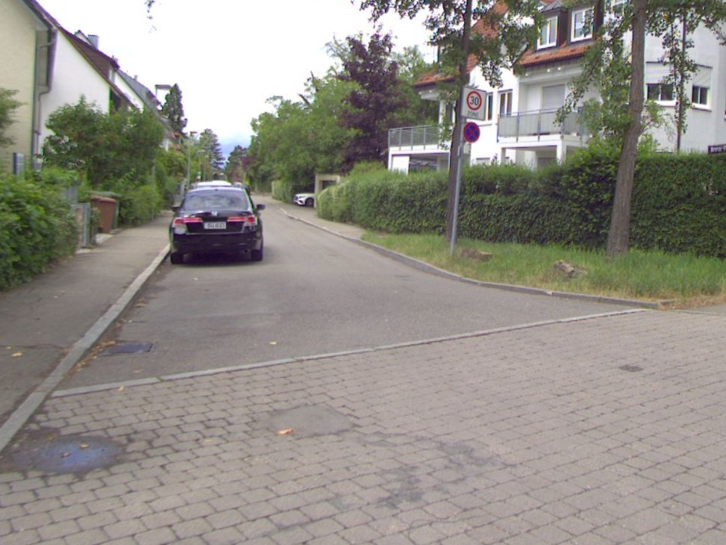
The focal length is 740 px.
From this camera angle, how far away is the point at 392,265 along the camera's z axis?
15278 mm

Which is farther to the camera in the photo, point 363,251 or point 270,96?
point 270,96

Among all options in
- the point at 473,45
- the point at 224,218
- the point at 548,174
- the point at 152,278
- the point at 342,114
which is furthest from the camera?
the point at 342,114

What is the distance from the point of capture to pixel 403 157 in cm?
3776

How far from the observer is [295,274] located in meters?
12.7

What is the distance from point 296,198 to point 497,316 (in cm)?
4704

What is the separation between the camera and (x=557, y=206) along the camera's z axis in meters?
18.1

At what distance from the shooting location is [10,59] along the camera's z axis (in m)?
22.6

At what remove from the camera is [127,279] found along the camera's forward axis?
460 inches

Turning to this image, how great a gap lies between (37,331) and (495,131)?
26.5 meters

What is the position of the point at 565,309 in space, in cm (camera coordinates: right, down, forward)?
(257, 45, 930)

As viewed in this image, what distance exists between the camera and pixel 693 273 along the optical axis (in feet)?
33.9

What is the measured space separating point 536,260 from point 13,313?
793 centimetres

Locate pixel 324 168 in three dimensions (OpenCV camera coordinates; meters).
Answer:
(-2.65, -7.16, 52.81)

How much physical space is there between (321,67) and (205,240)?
44.2 metres

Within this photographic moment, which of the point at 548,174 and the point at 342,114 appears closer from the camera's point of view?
the point at 548,174

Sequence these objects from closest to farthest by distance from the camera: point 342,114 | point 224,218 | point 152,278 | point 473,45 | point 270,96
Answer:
point 152,278
point 224,218
point 473,45
point 342,114
point 270,96

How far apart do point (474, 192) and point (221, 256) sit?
24.8ft

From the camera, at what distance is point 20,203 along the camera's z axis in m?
10.3

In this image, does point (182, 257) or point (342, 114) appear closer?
point (182, 257)

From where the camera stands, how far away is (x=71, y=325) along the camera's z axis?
803 centimetres

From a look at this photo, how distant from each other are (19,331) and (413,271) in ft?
25.6

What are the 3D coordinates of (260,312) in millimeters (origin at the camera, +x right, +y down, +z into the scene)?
(-1249, 456, 9292)
